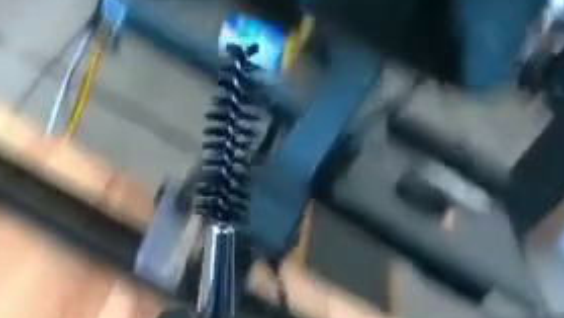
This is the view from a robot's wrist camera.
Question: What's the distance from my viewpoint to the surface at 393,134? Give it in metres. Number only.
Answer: 1.272

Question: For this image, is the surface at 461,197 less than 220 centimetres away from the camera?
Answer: yes

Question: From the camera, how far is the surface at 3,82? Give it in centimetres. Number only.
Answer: 258.6

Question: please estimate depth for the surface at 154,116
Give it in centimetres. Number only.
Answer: 299.0

